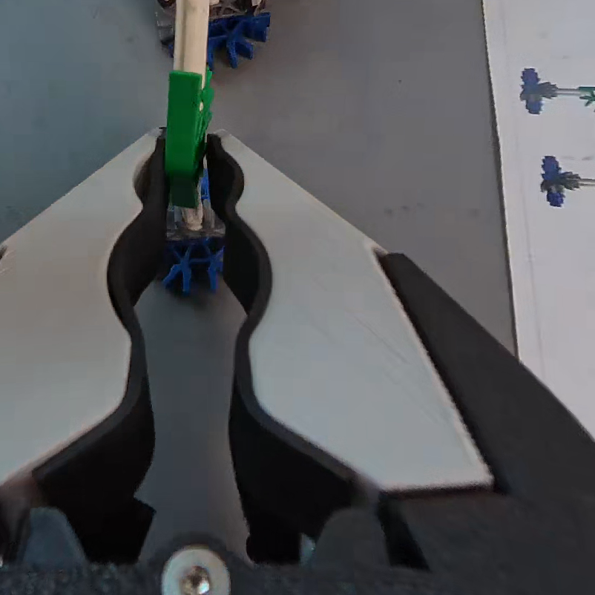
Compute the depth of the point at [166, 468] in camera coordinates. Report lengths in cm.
Roughly 16.6 centimeters from the viewpoint.

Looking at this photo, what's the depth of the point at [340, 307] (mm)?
The camera is 90 millimeters from the point at [340, 307].

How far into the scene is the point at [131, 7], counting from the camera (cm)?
The point at [131, 7] sits about 18.8 centimeters away.

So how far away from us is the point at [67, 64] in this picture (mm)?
182 millimeters or so.

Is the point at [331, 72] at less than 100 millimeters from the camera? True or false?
false

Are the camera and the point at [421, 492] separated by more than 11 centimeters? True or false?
false

